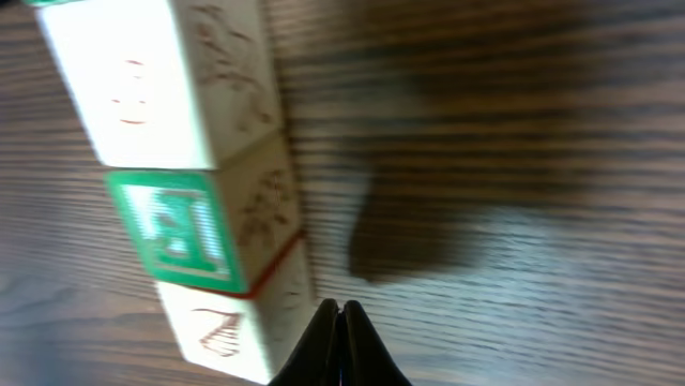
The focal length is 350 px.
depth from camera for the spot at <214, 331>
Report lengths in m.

0.089 m

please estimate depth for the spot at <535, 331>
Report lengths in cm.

9.3 cm

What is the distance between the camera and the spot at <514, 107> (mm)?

71 mm

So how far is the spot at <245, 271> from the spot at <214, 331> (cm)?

2.4 cm

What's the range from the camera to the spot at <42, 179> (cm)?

13.7 cm

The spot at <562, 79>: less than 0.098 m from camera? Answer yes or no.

yes

